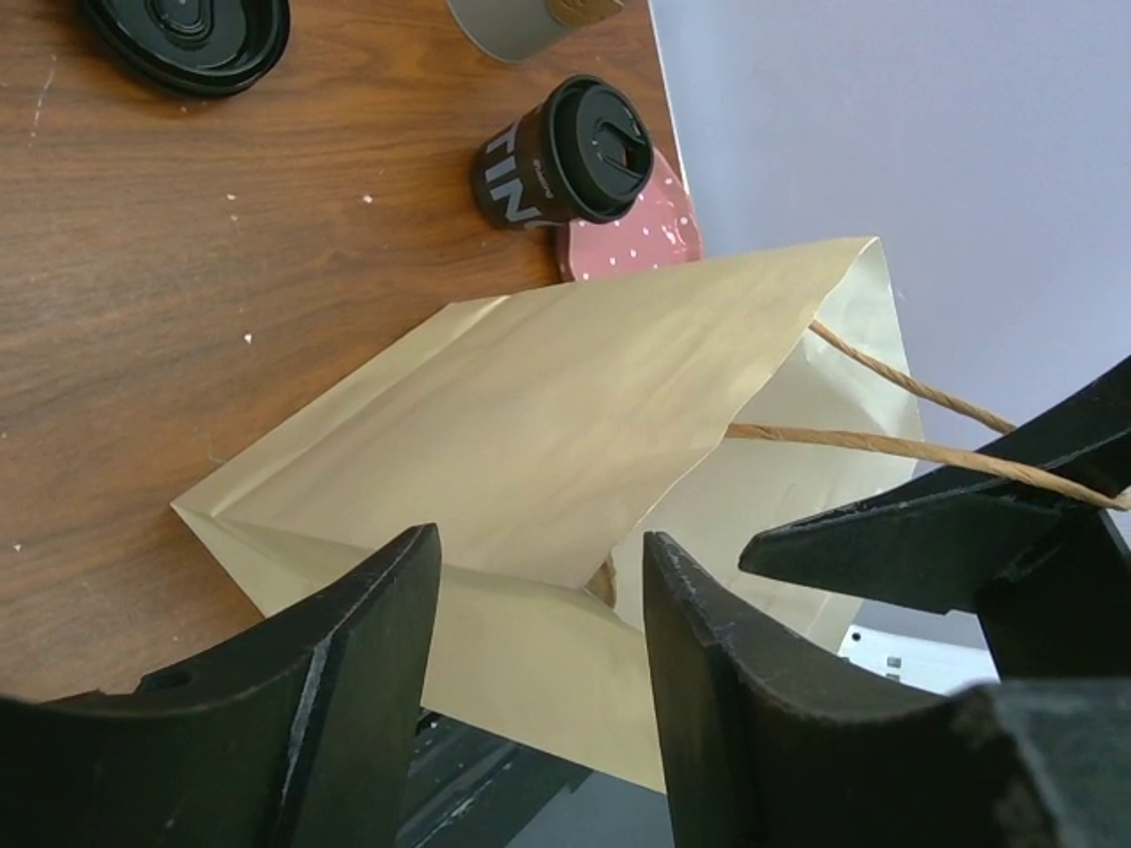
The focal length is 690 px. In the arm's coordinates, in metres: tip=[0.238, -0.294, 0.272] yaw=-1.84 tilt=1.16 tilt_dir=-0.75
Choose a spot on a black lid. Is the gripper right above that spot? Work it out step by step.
Black lid: pixel (603, 145)
Where the gripper would land: (151, 521)
Offset right in the picture: about 0.201 m
Offset up in the picture: about 0.228 m
Picture right, in the arm's axes = (cos(yaw), sin(yaw)) = (cos(-1.84), sin(-1.84)) = (-0.266, -0.964)
Picture up, in the arm's axes = (-sin(yaw), cos(yaw)) = (0.964, -0.266)
Move = offset right * picture right + offset up * picture up = 0.201 * (-0.266, -0.964) + 0.228 * (0.964, -0.266) = (0.166, -0.254) m
New position = tip + move = (0.238, -0.294) + (0.166, -0.254) = (0.404, -0.548) m
Distance to move = sqrt(0.166^2 + (-0.254)^2) = 0.303 m
Lined up (within 0.02 m)? 0.303 >= 0.02, so no
